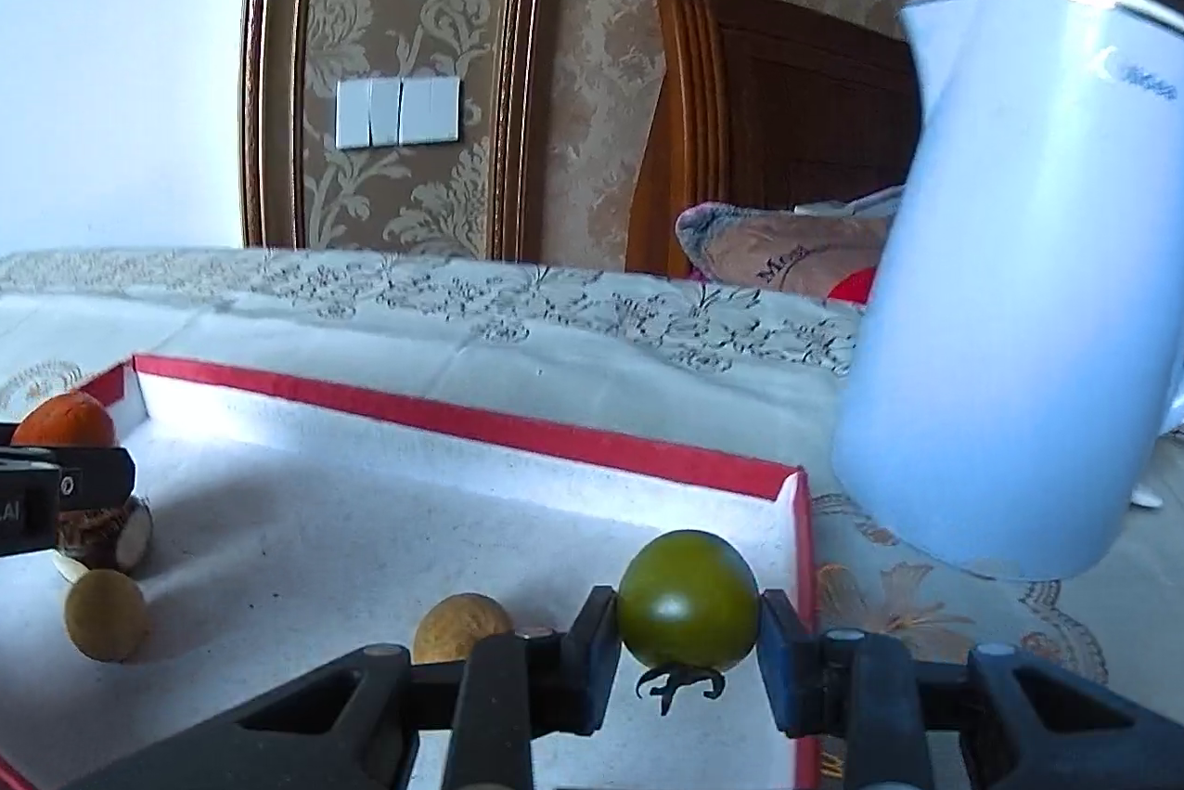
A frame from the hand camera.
Input: If the arm on the image's right takes whichever of the two is further right, which does it take, the white electric kettle or the green tomato at pixel [689, 594]?
Output: the white electric kettle
Input: After the wrist spins the camera 360 degrees about its viewing axis, where does the shallow red-rimmed tray at pixel [318, 514] appear, right or left?
Output: left
Input: Which way would you flick the green tomato at pixel [689, 594], left or right from the camera's view, to widen its gap to the white electric kettle?
Output: left
Input: Suppose a haze effect is added that grows stronger toward the bottom of the picture; which of the white electric kettle or the green tomato at pixel [689, 594] looks hazier?
Output: the green tomato
Input: A crop window starts centred on the image; to bring it closer to the shallow red-rimmed tray at pixel [318, 514], should it slide right or left?
Output: left
